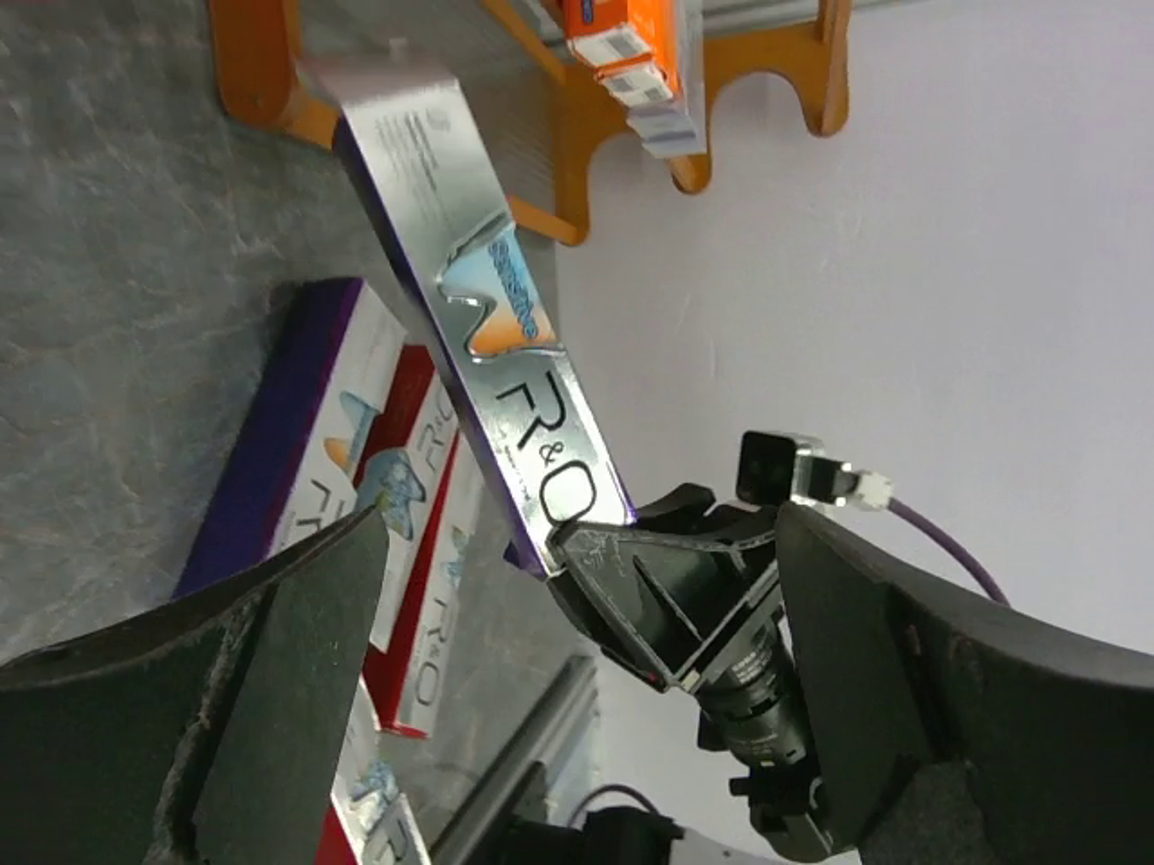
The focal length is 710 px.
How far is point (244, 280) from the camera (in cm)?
34.0
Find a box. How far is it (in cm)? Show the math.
Location: (406, 674)
Endpoints: (392, 730), (444, 481)
Apparent size = √((444 - 392)² + (730 - 481)²) = 254 px
Physical size ≈ 14.7 cm
Depth = focal length · physical size / apparent size = 710 · 14.7 / 254 = 41.1 cm
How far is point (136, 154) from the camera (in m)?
0.285
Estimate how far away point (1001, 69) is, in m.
0.678
